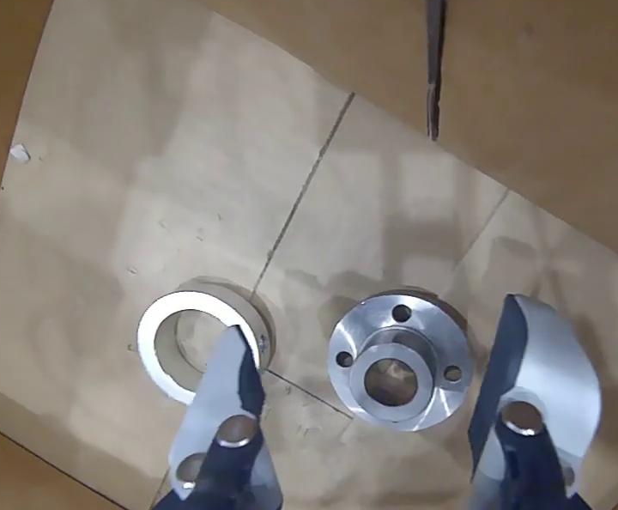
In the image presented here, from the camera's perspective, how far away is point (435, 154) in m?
0.14

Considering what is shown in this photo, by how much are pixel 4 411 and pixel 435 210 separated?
0.758ft

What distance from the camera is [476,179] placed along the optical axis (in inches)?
5.56

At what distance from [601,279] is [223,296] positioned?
0.468 ft

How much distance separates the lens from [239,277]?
0.566 ft

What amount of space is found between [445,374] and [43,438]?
0.20 m

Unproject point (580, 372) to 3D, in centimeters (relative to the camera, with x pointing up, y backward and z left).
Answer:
(-2.5, -7.7, -5.7)

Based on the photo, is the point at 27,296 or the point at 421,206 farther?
the point at 27,296

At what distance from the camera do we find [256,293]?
0.17 m

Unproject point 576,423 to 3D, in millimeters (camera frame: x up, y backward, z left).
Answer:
(-34, -72, -53)

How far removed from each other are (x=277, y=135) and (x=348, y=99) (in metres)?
0.03

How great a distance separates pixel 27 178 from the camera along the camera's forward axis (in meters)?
0.19

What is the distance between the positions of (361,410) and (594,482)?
0.340ft

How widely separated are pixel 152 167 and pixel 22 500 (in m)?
0.17

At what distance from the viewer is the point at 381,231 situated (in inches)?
6.03

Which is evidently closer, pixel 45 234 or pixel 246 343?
pixel 246 343

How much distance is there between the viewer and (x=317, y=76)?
15.1 centimetres

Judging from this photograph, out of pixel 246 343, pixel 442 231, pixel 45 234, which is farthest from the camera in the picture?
pixel 45 234

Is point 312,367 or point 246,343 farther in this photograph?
point 312,367

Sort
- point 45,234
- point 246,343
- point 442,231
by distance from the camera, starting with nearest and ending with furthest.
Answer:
point 246,343 < point 442,231 < point 45,234

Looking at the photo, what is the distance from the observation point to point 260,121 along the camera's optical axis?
15.9cm

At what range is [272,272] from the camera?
0.17 meters

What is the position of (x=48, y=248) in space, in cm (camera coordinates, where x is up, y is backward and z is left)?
(0.1, -19.4, 10.7)
